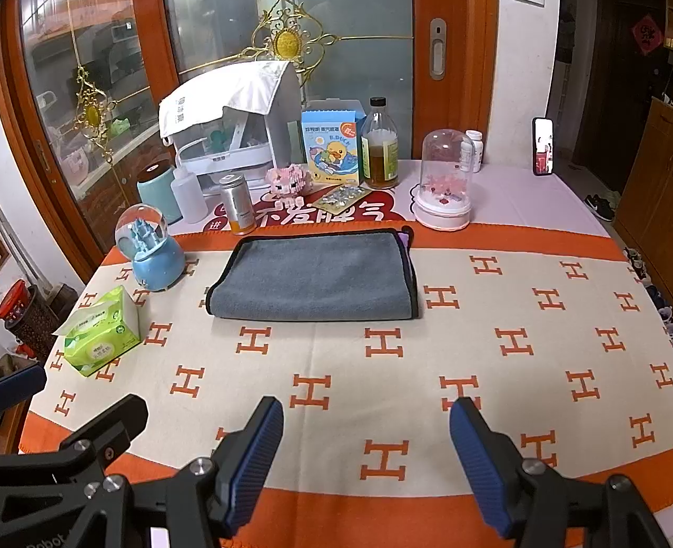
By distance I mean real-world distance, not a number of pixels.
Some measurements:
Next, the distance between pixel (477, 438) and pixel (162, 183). around 74 cm
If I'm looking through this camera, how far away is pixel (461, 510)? around 23 cm
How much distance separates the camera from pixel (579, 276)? around 44 cm
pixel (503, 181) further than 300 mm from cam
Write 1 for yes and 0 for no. 1
